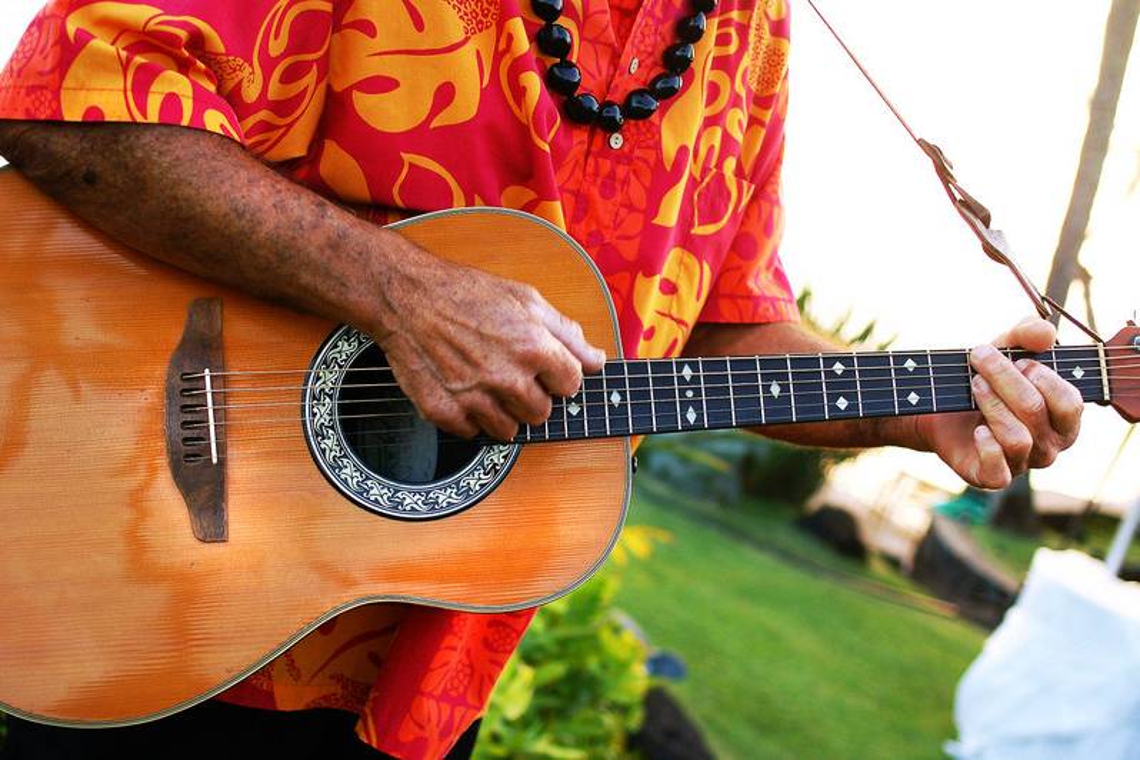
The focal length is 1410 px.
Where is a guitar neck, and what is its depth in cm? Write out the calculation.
Location: (785, 392)
Edges: (523, 426), (1106, 366)
Apparent size = √((1106 − 523)² + (426 − 366)²) = 586 px
Actual size ≈ 44.2 cm
Distance from the camera = focal length × actual size ÷ apparent size = 1410 × 44.2 ÷ 586 = 106.4 cm
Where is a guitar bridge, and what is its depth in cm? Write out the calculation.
Location: (197, 419)
Edges: (197, 299), (200, 539)
Apparent size = √((200 − 197)² + (539 − 299)²) = 240 px
Actual size ≈ 16.4 cm
Distance from the camera = focal length × actual size ÷ apparent size = 1410 × 16.4 ÷ 240 = 96.3 cm
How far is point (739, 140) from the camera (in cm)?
111.2
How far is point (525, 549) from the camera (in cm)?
101.7
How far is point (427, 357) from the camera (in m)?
0.963
